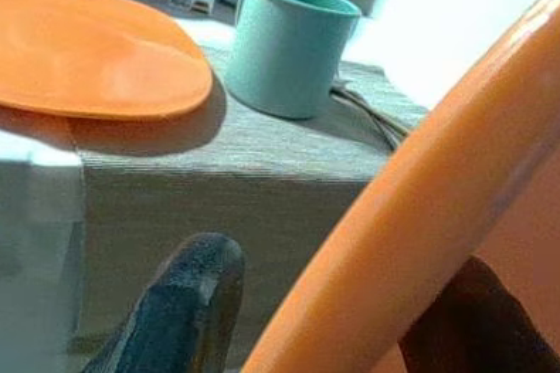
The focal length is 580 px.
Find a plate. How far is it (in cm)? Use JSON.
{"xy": [77, 54], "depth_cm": 39.5}
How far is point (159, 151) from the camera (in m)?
0.326
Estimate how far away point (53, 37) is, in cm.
40.6
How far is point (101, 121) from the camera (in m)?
0.333
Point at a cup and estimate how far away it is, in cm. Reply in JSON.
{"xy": [294, 24], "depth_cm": 38.3}
